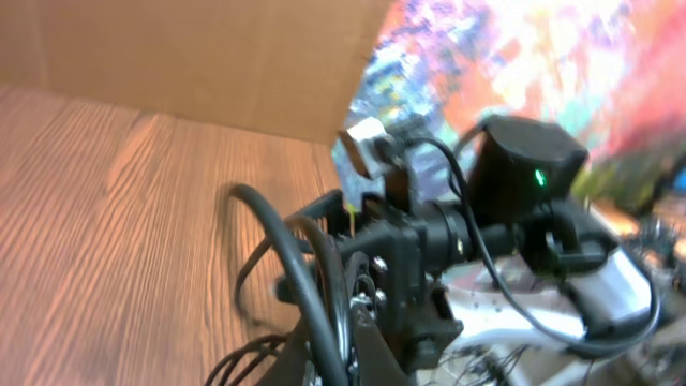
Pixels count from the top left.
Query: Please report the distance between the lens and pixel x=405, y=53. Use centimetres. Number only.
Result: 78.9
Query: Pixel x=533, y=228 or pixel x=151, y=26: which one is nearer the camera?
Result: pixel x=533, y=228
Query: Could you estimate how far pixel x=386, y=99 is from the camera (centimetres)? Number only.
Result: 85.8
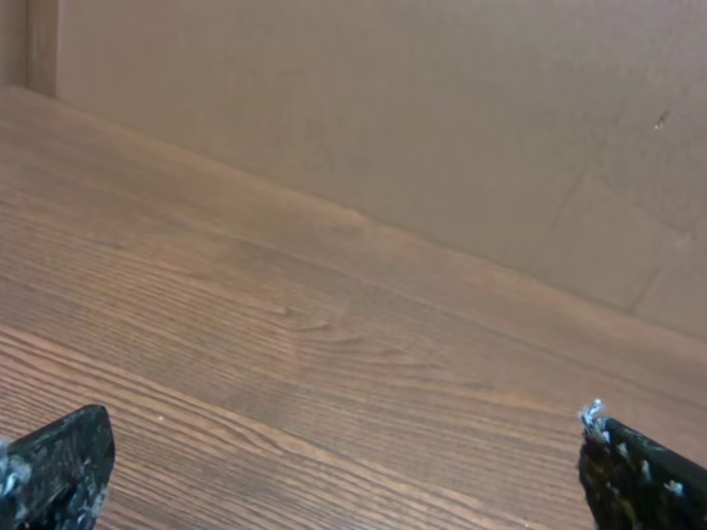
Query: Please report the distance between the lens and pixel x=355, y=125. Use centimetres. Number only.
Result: 58.1
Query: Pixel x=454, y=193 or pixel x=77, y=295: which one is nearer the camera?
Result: pixel x=77, y=295
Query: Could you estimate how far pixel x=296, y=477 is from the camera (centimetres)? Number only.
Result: 27.4
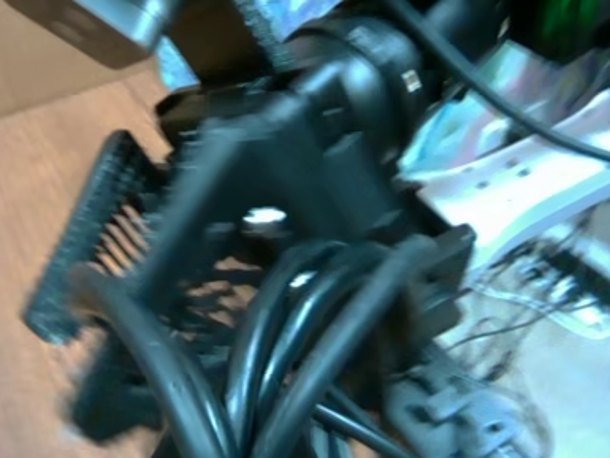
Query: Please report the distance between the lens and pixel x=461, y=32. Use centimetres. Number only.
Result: 18.9
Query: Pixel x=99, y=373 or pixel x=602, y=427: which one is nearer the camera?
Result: pixel x=99, y=373
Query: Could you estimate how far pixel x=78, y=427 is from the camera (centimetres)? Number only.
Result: 11.7
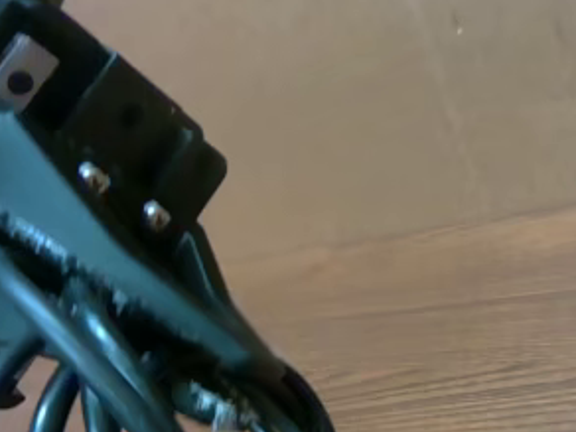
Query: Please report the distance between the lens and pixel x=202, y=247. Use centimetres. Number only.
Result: 18.3
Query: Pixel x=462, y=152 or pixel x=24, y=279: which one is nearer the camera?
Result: pixel x=24, y=279
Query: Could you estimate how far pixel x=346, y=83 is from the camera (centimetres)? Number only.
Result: 75.2
